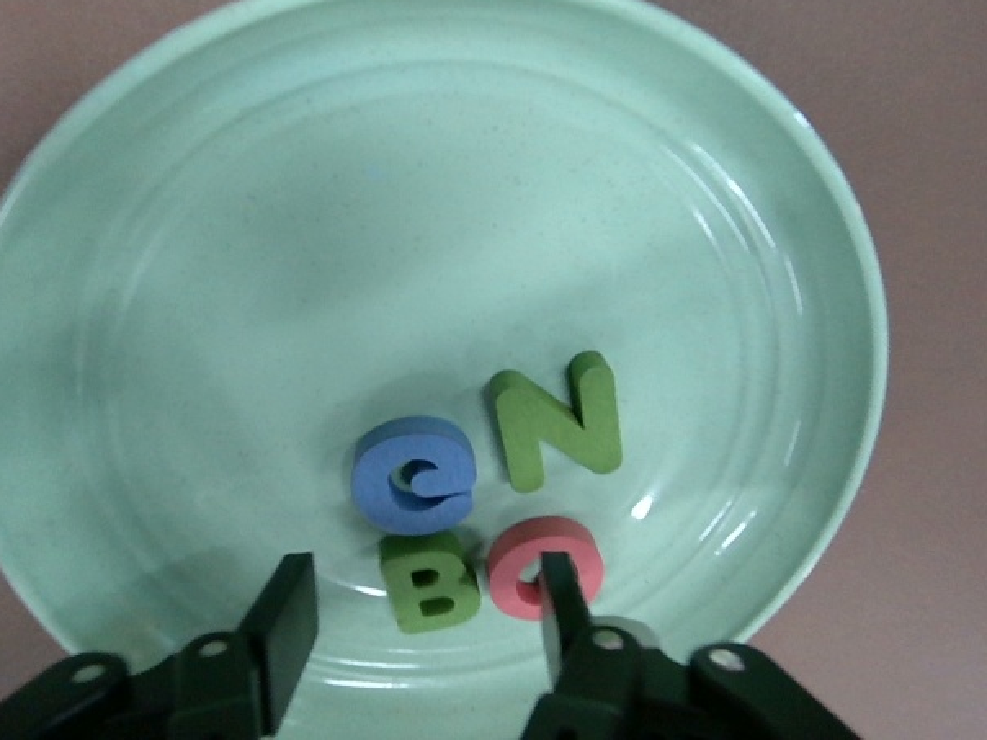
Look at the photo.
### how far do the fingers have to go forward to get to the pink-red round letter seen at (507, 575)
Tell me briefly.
10 mm from the fingertips.

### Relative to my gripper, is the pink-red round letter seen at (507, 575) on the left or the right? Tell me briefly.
The pink-red round letter seen at (507, 575)? right.

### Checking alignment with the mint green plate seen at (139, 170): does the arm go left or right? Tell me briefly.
I'm going with left.

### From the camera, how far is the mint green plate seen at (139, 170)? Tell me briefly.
About 117 mm from the camera.

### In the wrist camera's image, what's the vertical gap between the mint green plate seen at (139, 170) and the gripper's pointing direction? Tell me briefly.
About 98 mm up.

